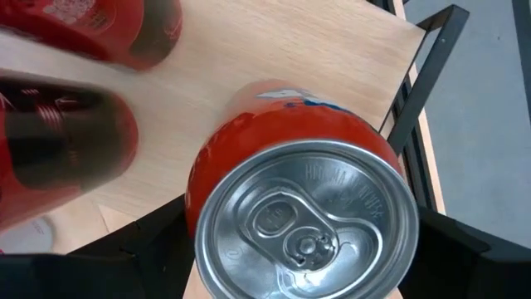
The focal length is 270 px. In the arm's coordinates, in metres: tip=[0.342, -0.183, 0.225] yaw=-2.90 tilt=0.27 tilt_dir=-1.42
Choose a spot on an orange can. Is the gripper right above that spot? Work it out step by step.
Orange can: at (303, 207)
Going straight down, the gripper lands at: (289, 197)
Gap right in the picture ≈ -0.001 m
Gap up in the picture ≈ 0.008 m (measured in the arm's xy plane; from this camera angle, the point appears below the landing spot)
Picture right, in the arm's axes = (cos(yaw), sin(yaw)) = (cos(-2.90), sin(-2.90)) = (-0.971, -0.239)
Picture up, in the arm's axes = (-sin(yaw), cos(yaw)) = (0.239, -0.971)
Move = gap right × picture right + gap up × picture up = -0.001 × (-0.971, -0.239) + 0.008 × (0.239, -0.971) = (0.003, -0.008) m
Goal = tip + move = (0.342, -0.183) + (0.003, -0.008) = (0.345, -0.191) m
Distance to move = √(0.003² + (-0.008)²) = 0.009 m
Lined up (within 0.02 m)? 0.009 < 0.02, so yes
